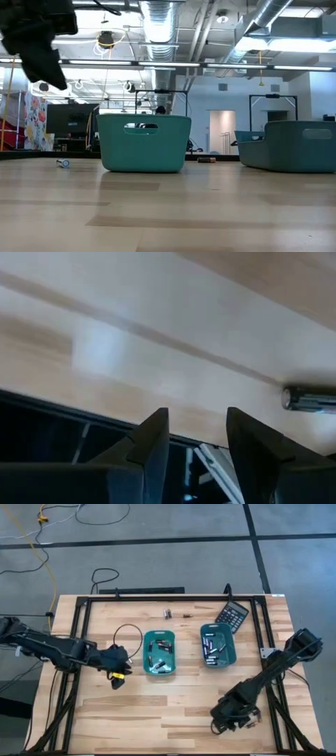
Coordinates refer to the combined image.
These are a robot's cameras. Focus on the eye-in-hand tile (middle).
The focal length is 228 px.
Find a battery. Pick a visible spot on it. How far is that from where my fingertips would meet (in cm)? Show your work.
Where the fingertips would meet: pixel (198, 420), depth ~ 10.9 cm
Battery: pixel (319, 400), depth ~ 13.3 cm
Forward = object depth - fingertip depth = 13.3 - 10.9 = 2.4 cm
Right of the fingertips ~ 7.4 cm
Down from the fingertips ~ -0.7 cm
Total distance = sqrt(forward**2 + right**2 + down**2) = sqrt(2.4**2 + 7.4**2 + (-0.7)**2) = 7.8 cm
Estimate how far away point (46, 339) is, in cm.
12.6
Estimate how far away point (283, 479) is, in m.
0.06
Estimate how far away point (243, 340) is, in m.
0.11
